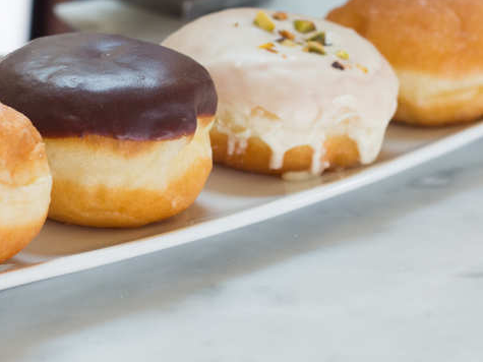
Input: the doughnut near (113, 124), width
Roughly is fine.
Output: 3in
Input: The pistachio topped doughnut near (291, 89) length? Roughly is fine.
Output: 4in
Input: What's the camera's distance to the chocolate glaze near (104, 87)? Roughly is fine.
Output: 20in
